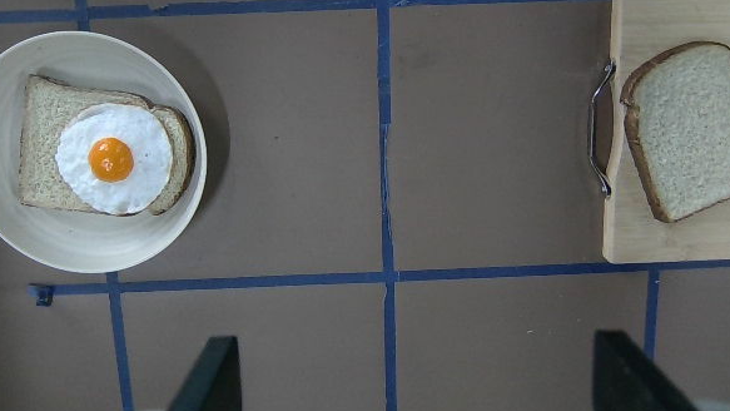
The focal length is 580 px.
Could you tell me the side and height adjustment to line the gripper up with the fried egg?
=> 21.7 cm to the left, then 1.9 cm up
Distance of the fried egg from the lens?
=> 46.4 cm
